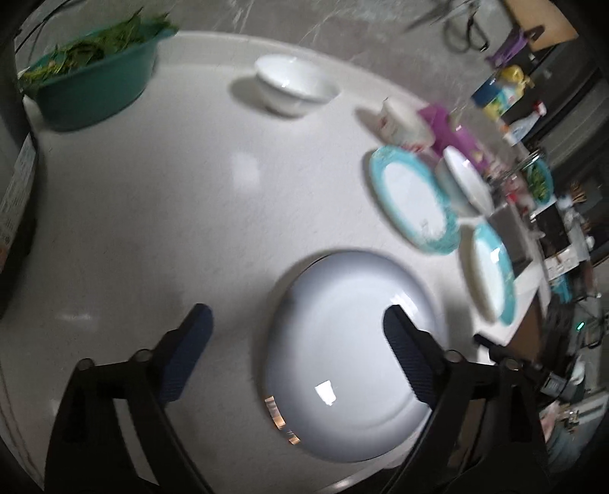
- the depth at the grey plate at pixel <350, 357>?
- 0.180 m.
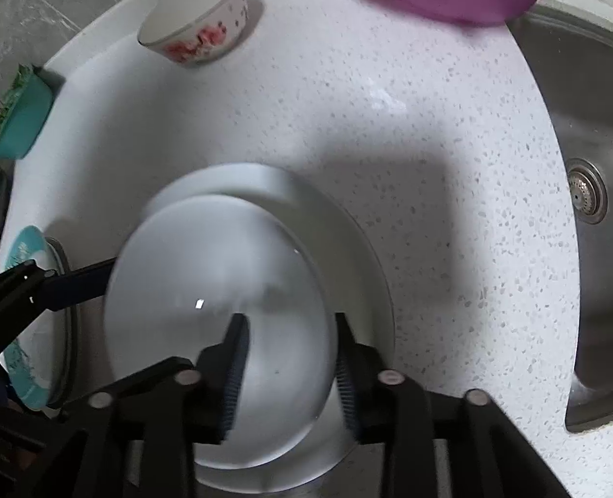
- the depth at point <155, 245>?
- 0.131 m.
